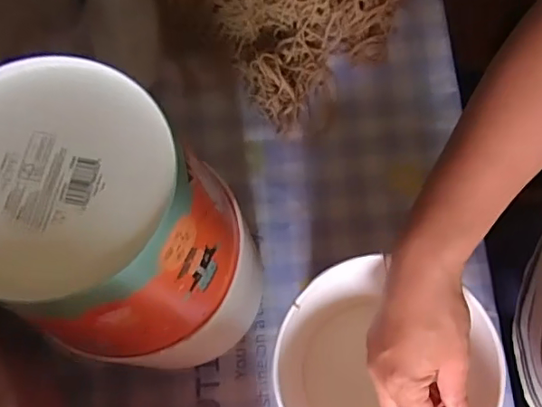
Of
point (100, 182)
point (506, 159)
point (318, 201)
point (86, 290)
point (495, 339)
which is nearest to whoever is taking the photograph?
point (86, 290)

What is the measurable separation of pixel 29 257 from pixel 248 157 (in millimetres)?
322

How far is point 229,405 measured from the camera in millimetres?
489

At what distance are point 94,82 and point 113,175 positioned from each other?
50mm

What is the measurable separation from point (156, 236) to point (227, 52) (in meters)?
0.362

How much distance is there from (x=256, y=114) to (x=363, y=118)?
114mm

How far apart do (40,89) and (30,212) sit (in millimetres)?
65

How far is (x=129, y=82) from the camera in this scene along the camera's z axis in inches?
11.72

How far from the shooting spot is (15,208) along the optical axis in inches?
11.32

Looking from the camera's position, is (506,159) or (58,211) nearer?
(58,211)

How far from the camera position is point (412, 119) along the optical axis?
0.581m

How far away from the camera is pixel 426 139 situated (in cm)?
57.1

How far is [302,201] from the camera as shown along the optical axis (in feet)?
1.812

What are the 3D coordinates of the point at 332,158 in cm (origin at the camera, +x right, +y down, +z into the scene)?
(6.7, -4.5, 56.9)

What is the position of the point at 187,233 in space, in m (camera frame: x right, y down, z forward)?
(-0.044, 0.018, 0.297)

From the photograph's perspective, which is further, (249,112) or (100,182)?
(249,112)

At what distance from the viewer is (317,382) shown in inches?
18.86

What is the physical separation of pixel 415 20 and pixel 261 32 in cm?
17.6

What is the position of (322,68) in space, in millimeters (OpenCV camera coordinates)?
(58, -140, 591)

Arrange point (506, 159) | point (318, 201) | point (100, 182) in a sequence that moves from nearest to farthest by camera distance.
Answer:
point (100, 182)
point (506, 159)
point (318, 201)

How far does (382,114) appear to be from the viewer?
23.04 inches

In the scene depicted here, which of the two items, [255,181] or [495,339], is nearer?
[495,339]

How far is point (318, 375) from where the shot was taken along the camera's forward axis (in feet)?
1.583
